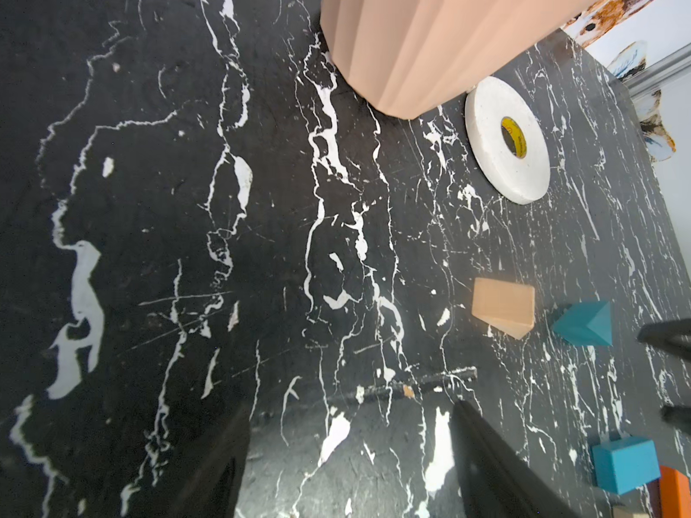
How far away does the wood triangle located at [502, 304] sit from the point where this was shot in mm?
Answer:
about 206 mm
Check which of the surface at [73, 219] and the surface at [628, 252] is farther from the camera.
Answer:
the surface at [628, 252]
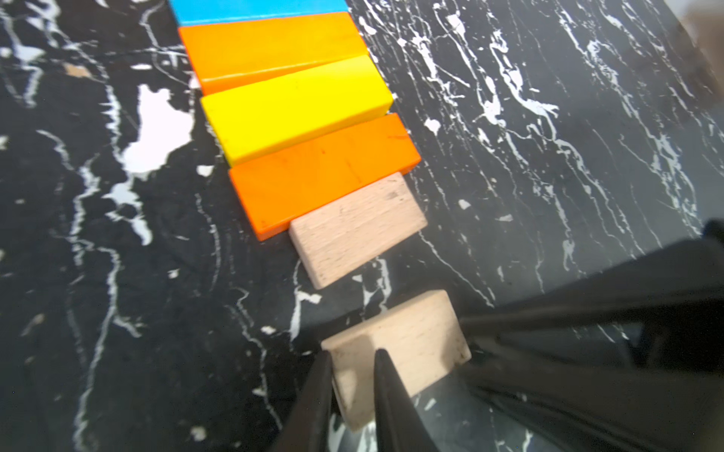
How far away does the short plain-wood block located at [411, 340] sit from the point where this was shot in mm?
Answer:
about 97 mm
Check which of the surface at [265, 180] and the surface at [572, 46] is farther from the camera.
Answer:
the surface at [572, 46]
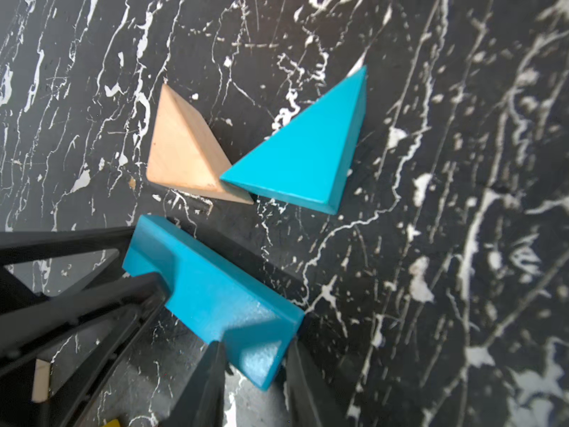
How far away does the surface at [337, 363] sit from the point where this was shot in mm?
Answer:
about 95 mm
